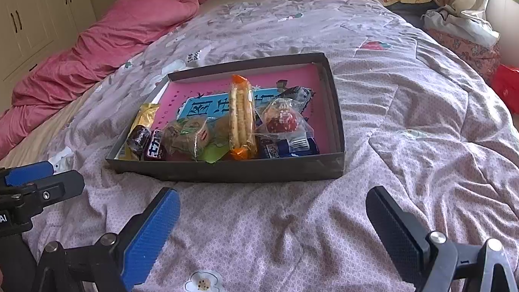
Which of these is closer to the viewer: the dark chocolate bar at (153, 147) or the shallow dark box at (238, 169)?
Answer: shallow dark box
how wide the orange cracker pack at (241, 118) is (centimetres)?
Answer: 2.5
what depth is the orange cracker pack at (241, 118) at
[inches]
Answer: 9.1
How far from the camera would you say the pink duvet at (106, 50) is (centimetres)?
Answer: 62.8
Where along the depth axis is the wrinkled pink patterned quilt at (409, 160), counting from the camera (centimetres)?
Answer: 22.1
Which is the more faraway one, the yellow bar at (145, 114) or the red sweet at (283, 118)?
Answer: yellow bar
